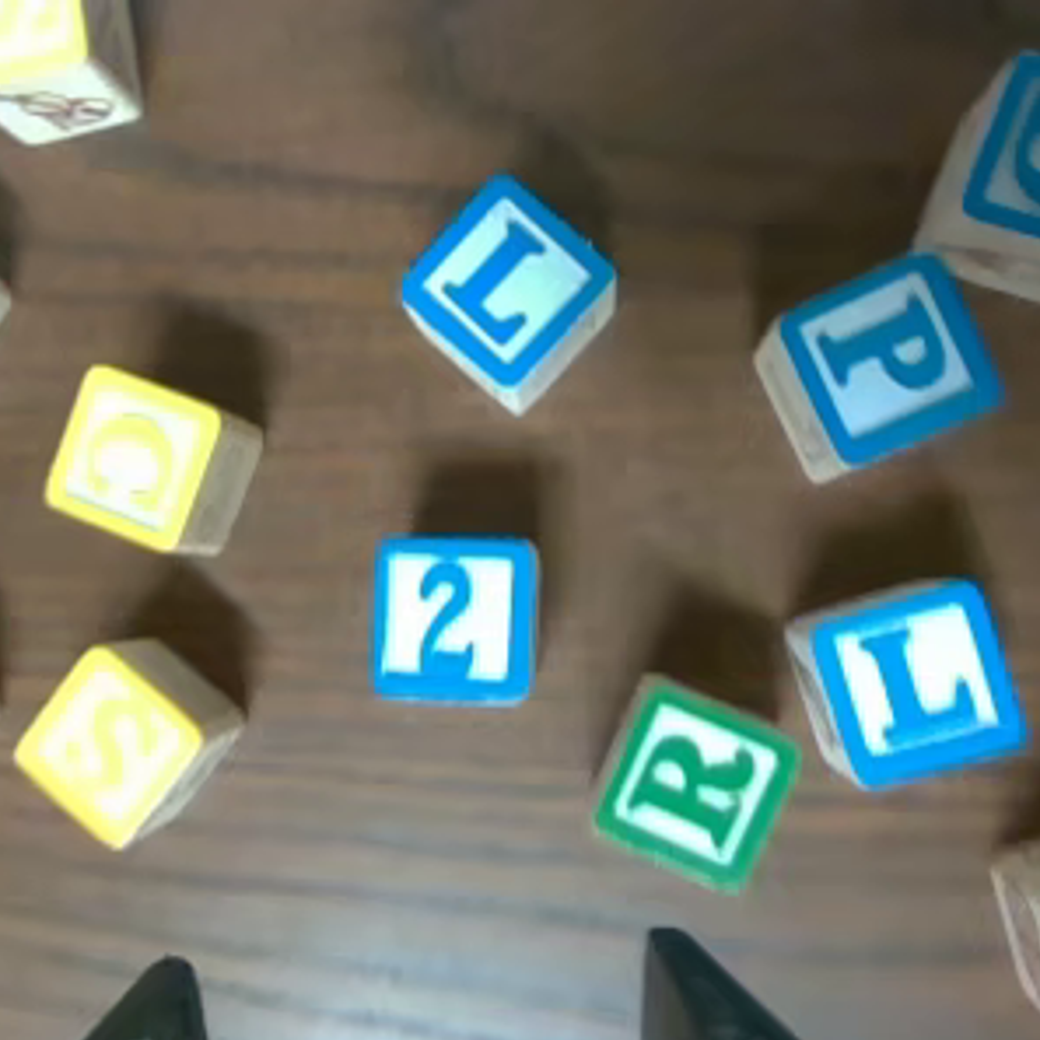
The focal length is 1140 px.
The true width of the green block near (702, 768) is 31 mm.
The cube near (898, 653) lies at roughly 199 mm from the camera.
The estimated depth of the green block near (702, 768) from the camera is 205 mm.
